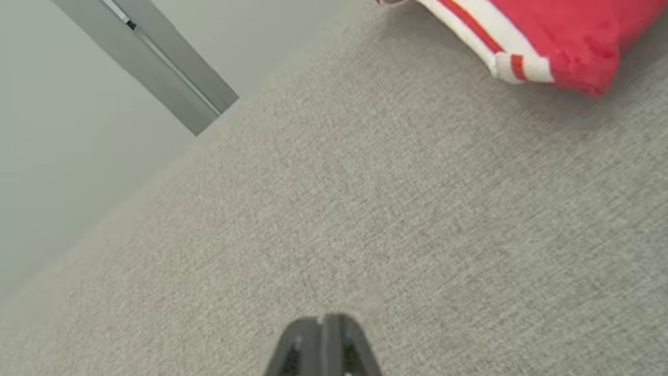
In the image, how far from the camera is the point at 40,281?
0.431 m

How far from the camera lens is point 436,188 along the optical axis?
0.757ft

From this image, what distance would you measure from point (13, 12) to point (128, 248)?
0.394 metres

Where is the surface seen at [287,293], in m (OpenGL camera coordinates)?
(-0.018, -0.041, -0.239)

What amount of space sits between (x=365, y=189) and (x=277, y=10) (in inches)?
19.46

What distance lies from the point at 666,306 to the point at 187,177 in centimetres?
27.6

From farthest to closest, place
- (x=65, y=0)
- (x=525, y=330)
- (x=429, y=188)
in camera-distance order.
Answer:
(x=65, y=0), (x=429, y=188), (x=525, y=330)

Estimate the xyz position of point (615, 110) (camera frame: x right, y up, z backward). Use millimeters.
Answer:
(87, 23, -208)

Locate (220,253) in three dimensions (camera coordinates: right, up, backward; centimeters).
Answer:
(-5.2, -3.0, -28.7)

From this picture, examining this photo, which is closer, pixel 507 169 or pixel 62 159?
pixel 507 169

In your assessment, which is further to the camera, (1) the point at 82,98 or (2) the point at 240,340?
(1) the point at 82,98

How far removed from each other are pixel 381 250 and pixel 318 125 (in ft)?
0.335

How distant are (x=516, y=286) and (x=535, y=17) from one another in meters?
0.090

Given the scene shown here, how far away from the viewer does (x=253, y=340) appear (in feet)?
0.767

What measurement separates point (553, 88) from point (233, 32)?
525 millimetres

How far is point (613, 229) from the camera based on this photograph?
0.589 ft

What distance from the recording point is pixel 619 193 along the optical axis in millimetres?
187

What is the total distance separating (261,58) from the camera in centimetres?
72.5

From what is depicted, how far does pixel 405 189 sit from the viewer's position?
0.240m

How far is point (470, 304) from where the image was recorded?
0.189 meters

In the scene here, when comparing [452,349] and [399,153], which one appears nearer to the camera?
[452,349]

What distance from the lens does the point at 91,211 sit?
29.51 inches

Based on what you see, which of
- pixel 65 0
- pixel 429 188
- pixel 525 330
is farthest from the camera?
pixel 65 0
